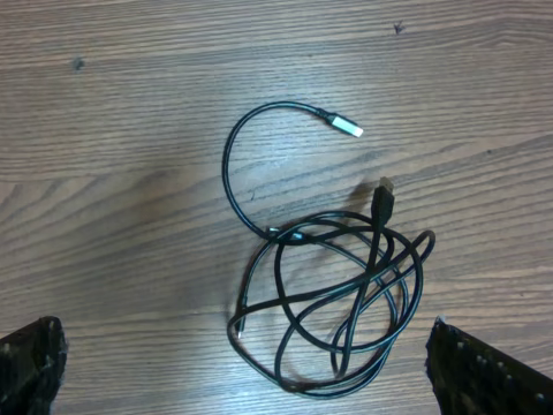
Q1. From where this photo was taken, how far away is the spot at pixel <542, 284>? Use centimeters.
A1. 36.1 centimeters

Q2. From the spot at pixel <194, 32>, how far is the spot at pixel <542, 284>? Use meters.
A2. 0.382 meters

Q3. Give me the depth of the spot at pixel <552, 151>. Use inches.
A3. 13.7 inches

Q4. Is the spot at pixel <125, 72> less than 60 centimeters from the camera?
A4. Yes

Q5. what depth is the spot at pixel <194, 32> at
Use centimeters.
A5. 29.6 centimeters

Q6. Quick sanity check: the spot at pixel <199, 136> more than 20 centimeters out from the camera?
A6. Yes

